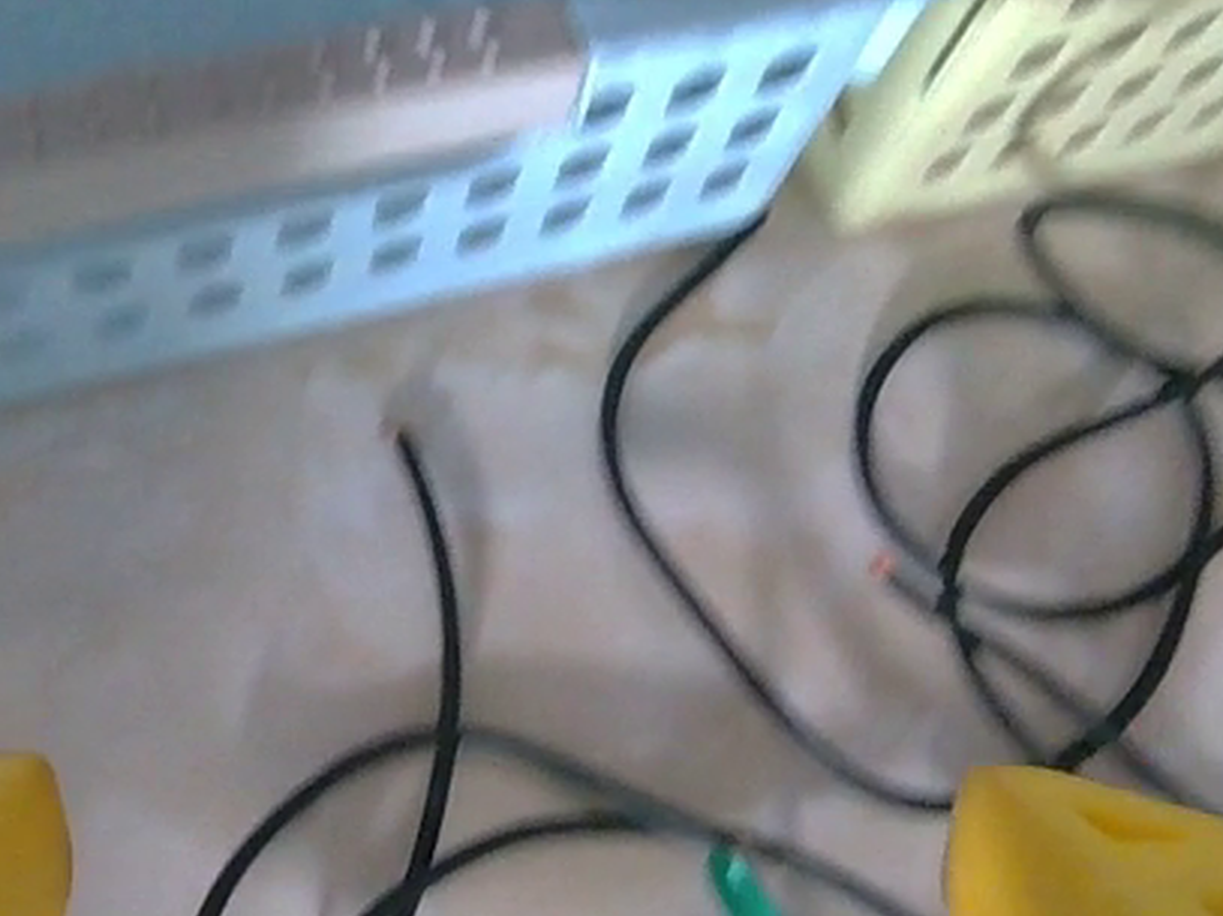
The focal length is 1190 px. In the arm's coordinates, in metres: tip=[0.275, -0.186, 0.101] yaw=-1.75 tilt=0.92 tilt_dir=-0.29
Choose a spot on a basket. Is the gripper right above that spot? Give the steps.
Basket: at (67, 22)
Where the gripper would land: (417, 889)
Offset right in the picture ≈ -0.075 m
Offset up in the picture ≈ 0.155 m
Picture right, in the arm's axes = (cos(yaw), sin(yaw)) = (cos(-1.75), sin(-1.75)) = (-0.178, -0.984)
Picture up, in the arm's axes = (-sin(yaw), cos(yaw)) = (0.984, -0.178)
Move = offset right × picture right + offset up × picture up = -0.075 × (-0.178, -0.984) + 0.155 × (0.984, -0.178) = (0.166, 0.046) m
New position = tip + move = (0.275, -0.186) + (0.166, 0.046) = (0.441, -0.140) m
Distance to move = √(0.166² + 0.046²) = 0.172 m
Lined up (within 0.02 m)? 0.172 ≥ 0.02, so no
